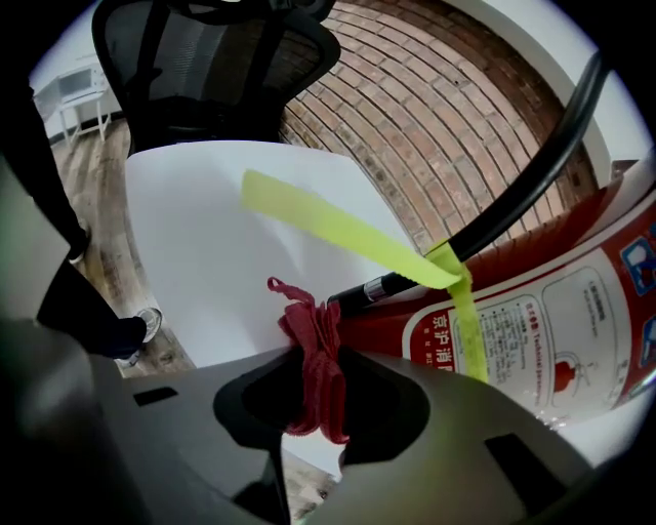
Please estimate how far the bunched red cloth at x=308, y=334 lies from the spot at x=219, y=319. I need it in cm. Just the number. 8.7
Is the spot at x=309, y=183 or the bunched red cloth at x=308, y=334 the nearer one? bunched red cloth at x=308, y=334
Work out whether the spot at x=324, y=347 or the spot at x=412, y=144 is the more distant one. spot at x=412, y=144
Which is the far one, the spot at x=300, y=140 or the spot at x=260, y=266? spot at x=300, y=140
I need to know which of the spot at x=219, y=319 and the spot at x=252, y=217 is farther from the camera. spot at x=252, y=217
